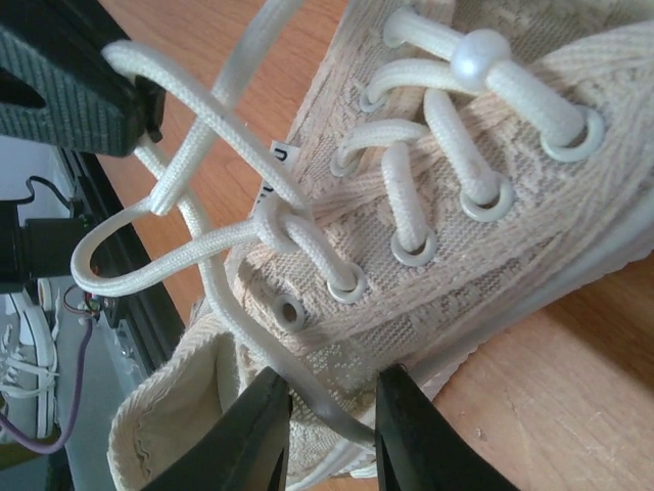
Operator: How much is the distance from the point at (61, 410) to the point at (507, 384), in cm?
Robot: approximately 77.7 cm
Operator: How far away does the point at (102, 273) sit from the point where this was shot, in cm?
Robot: approximately 41.2 cm
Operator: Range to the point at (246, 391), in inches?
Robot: approximately 3.0 in
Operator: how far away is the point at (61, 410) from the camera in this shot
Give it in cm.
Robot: approximately 66.6 cm
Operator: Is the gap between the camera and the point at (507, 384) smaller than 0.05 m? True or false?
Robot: false
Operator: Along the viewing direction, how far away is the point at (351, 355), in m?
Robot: approximately 0.086 m
